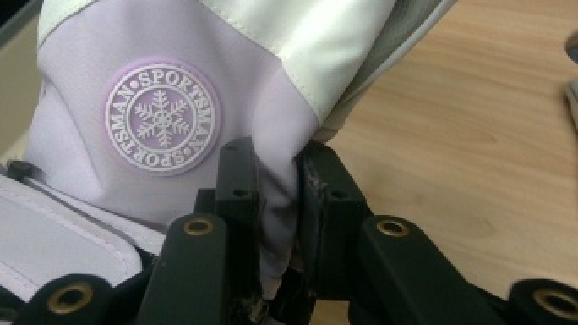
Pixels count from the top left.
Input: What does the round snowflake badge @ (164,117) measure across? Roughly is fine.
Output: 3 centimetres
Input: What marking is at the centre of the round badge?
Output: A white snowflake
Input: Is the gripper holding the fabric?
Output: Yes, the fabric is pinched between the black gripper's jaws.
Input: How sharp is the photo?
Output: It is slightly soft and grainy, but the main details are still clear.
